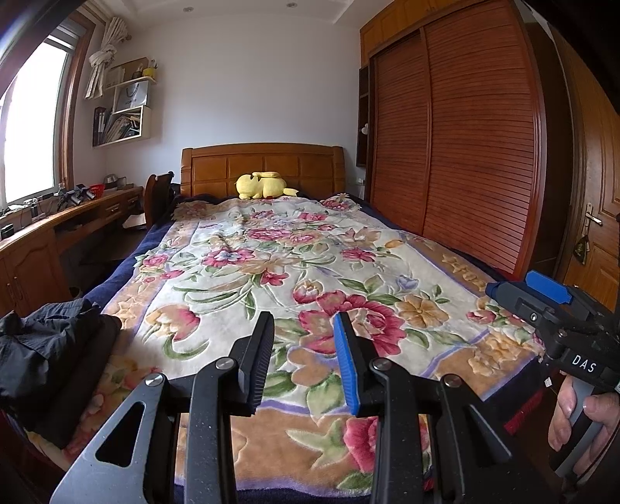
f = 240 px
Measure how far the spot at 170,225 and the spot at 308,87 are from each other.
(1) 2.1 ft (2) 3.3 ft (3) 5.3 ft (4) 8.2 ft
3
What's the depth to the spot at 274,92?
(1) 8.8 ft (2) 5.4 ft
2
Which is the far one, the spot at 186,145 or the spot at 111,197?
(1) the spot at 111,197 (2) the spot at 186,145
2
